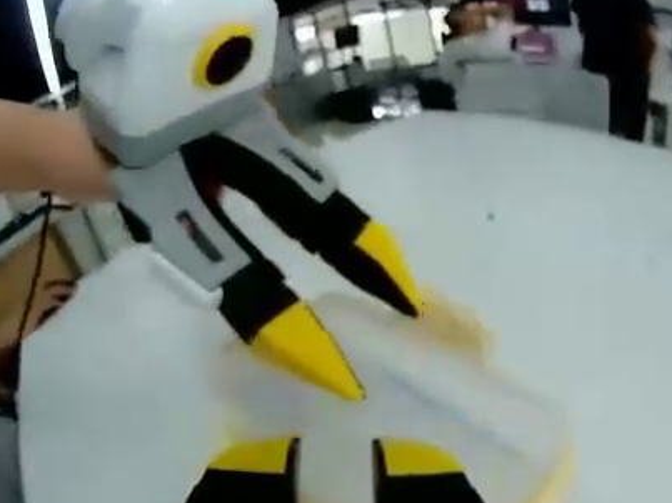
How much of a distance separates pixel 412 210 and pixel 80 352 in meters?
0.46

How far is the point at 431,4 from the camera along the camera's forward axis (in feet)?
13.44

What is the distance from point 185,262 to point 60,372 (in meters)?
0.37

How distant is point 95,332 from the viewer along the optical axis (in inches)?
14.58

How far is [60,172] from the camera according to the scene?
0.426 feet

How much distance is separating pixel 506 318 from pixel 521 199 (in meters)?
0.24

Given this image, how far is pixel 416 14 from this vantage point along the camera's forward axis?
4272 mm

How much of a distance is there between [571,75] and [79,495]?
1.22 metres

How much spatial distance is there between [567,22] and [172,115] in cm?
323.7

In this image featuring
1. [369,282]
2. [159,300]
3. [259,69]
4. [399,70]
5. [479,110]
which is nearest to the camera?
[259,69]

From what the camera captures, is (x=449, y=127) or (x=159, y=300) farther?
(x=449, y=127)

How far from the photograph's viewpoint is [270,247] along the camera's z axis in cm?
44.9

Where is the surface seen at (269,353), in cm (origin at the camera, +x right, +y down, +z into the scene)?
(-2.4, 3.7, 12.4)

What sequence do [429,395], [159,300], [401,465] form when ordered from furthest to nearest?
1. [159,300]
2. [429,395]
3. [401,465]

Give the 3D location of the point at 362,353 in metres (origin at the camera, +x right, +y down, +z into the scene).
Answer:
(0.021, 0.079, 0.266)

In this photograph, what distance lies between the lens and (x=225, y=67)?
0.354 feet

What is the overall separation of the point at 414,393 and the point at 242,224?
39.6 cm

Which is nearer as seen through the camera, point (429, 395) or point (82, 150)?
point (82, 150)

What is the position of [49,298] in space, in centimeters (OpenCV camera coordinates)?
(-46.2, 6.4, 43.0)

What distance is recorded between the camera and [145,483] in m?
0.19

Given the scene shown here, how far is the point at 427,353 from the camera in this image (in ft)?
0.83

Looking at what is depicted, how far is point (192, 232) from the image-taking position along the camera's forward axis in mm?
122

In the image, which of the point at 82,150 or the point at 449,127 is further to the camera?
the point at 449,127
